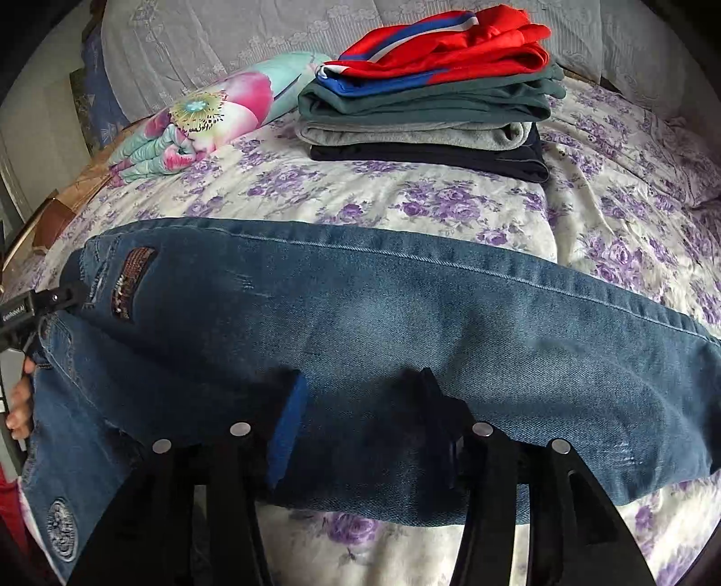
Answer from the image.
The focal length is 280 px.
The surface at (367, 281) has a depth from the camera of 14 cm.
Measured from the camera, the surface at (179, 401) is 11 cm away.
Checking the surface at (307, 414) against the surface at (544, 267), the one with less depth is the surface at (307, 414).
